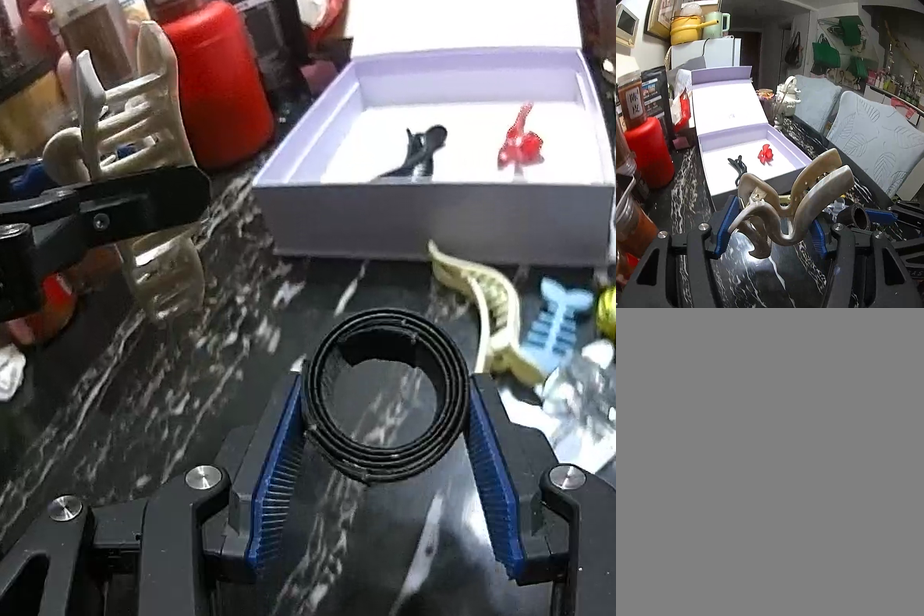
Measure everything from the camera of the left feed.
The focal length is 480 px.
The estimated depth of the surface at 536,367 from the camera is 20 centimeters.
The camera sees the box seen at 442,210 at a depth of 26 centimeters.
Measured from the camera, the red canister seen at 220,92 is 40 centimeters away.
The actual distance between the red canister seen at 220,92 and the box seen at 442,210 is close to 26 centimeters.
